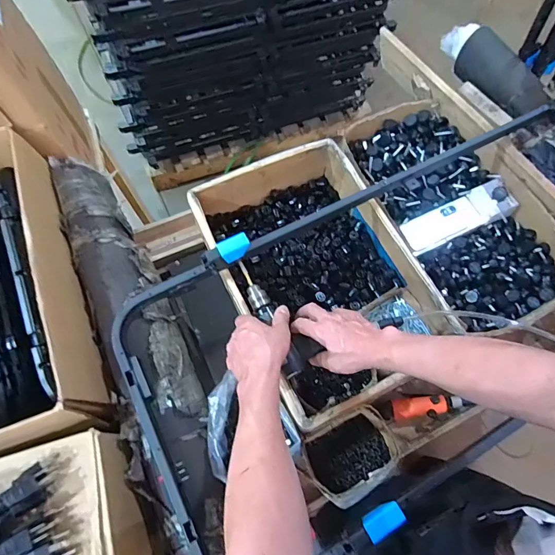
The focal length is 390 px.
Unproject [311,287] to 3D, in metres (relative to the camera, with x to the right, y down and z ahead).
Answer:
(0.078, 0.022, 0.837)

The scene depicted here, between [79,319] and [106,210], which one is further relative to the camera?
[106,210]

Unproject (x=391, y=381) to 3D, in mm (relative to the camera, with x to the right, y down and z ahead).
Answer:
(198, 178, 649)

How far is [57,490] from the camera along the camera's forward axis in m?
0.564

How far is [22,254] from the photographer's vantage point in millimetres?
679

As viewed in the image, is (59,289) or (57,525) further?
(59,289)

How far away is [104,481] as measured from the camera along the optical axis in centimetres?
56.7

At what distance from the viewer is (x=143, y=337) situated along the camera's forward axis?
0.692 metres

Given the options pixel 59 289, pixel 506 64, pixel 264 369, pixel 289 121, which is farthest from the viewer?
pixel 289 121

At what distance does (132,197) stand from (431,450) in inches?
54.49

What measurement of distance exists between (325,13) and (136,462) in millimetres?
1941

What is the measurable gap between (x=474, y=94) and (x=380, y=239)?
0.511m

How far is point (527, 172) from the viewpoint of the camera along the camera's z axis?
0.818 metres

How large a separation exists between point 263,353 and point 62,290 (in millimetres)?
373

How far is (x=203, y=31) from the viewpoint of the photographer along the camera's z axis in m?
1.320

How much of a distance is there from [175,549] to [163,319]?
0.346 meters

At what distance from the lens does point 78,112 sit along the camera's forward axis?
42.84 inches

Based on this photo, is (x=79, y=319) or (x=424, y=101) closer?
(x=79, y=319)

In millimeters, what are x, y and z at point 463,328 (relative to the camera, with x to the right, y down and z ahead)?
(343, 94, 682)

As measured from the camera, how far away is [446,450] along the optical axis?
1345 mm

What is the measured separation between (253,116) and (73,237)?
114.9cm

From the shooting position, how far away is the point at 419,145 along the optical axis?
97.1 centimetres

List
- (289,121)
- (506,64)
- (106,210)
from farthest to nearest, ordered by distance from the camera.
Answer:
1. (289,121)
2. (506,64)
3. (106,210)
